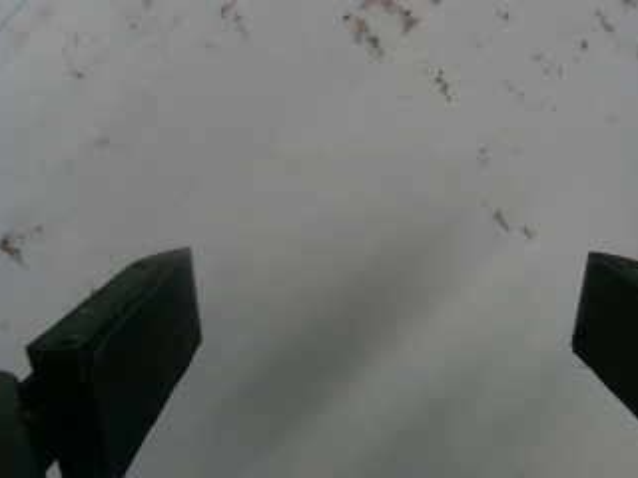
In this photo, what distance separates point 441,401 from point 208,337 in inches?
3.27

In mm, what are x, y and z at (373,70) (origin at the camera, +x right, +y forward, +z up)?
(17, 132, 51)

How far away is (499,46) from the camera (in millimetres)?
134

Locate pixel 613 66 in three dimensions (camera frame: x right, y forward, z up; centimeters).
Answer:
(9.9, 14.0, 5.8)

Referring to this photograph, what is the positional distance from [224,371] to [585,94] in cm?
15.0

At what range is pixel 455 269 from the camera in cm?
14.4

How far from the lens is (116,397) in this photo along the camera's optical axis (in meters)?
0.07

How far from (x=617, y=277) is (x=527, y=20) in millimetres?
97

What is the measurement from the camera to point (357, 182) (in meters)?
0.14

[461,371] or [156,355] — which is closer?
[156,355]

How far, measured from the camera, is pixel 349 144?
0.440 feet

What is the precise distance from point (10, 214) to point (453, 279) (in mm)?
135

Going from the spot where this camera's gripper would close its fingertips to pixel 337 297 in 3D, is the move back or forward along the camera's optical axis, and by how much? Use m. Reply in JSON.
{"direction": "forward", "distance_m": 0.028}

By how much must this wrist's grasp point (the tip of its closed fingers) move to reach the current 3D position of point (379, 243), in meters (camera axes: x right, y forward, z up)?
(0.004, 0.027, 0.006)

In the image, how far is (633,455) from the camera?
161 mm

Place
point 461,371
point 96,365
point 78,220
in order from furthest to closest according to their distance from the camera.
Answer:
point 461,371 > point 78,220 > point 96,365

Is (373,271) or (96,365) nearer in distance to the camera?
(96,365)

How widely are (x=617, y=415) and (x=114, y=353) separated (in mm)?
177

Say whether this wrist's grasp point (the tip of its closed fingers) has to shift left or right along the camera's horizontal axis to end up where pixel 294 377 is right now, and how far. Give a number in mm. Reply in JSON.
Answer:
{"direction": "left", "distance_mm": 24}

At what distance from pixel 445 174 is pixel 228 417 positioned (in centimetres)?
10.6

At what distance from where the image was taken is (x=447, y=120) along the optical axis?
0.14 m

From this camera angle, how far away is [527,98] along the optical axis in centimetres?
13.8

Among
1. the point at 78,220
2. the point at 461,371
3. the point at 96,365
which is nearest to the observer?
the point at 96,365

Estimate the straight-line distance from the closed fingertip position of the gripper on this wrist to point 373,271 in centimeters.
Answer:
2.8

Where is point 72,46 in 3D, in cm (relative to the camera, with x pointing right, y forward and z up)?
(-6.8, 12.2, 5.3)

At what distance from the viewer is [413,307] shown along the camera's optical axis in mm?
144
